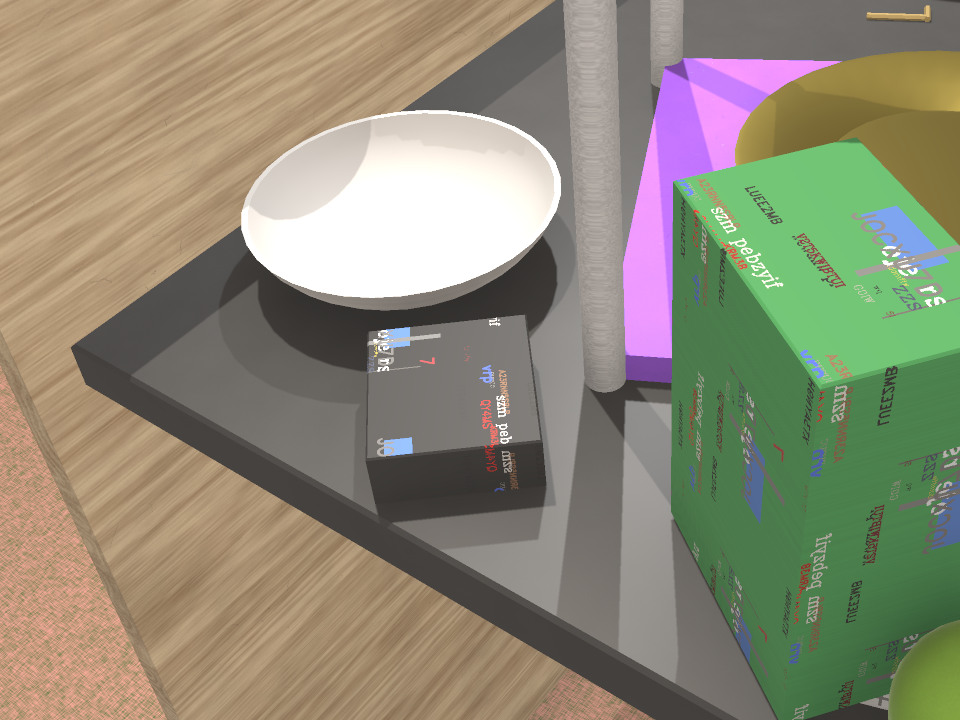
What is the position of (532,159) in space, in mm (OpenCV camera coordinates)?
(27, -101, 644)

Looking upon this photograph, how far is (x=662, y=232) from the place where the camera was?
0.61 metres

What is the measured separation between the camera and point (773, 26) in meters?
0.78

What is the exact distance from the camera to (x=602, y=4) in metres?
0.43

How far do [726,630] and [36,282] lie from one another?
388 mm

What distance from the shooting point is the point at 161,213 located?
2.270 ft

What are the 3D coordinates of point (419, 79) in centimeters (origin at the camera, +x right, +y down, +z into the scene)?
(-3.9, -18.2, 82.6)

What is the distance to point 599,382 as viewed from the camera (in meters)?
0.55

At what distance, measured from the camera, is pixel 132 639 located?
825 millimetres

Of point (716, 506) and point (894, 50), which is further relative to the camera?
point (894, 50)

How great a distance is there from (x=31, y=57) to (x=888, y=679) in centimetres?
45.7

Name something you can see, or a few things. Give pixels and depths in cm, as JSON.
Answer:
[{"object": "bowl", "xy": [401, 208], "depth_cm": 66.7}, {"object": "hex key", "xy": [902, 16], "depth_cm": 76.8}]

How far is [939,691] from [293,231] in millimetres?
390

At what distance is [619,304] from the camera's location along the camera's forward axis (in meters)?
0.53

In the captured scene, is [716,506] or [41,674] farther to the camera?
[41,674]

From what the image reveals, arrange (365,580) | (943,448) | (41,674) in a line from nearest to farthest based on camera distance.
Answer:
(943,448) → (365,580) → (41,674)

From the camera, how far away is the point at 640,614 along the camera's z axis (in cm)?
46.7

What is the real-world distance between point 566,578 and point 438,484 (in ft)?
0.22
